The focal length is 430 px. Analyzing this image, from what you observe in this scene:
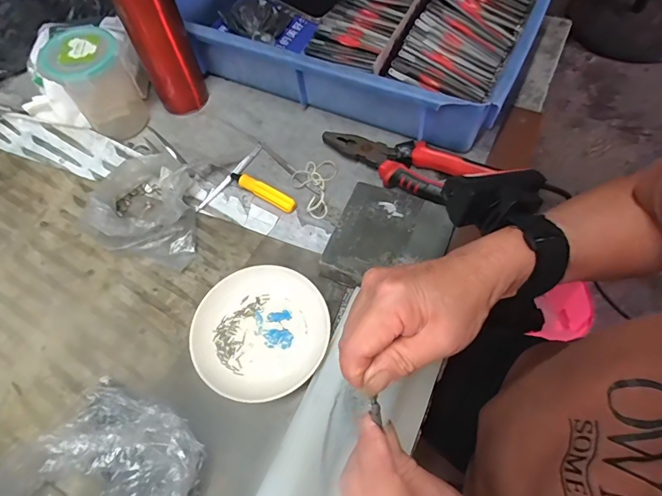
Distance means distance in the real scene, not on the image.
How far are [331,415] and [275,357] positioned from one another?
7.0 centimetres

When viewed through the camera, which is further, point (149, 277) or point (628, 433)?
point (149, 277)

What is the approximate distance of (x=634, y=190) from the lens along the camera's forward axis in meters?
0.29

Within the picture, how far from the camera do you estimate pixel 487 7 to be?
52.0 cm

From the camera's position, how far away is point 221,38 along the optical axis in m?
0.49

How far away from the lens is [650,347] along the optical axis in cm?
23.3

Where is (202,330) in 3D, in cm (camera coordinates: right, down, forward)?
(-11.5, 7.3, 38.6)

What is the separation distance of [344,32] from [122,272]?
15.75 inches

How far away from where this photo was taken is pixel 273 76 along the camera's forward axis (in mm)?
516

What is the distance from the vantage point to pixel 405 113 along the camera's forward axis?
1.510ft

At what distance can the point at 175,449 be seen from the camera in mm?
320

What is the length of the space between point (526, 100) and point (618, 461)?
421 millimetres

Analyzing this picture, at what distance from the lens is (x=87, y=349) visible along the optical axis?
0.40 metres

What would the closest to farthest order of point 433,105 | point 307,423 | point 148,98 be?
point 307,423 → point 433,105 → point 148,98

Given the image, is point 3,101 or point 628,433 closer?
point 628,433

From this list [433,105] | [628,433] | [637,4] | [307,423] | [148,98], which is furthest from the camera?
[637,4]

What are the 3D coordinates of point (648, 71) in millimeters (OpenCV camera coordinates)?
(1075, -597, 1467)

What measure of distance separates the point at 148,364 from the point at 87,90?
0.29 m

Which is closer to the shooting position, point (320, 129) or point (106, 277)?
point (106, 277)

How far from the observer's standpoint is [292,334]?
1.266 ft

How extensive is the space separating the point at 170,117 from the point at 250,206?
18.6 centimetres

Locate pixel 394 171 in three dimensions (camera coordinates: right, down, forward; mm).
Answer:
(66, -79, 449)
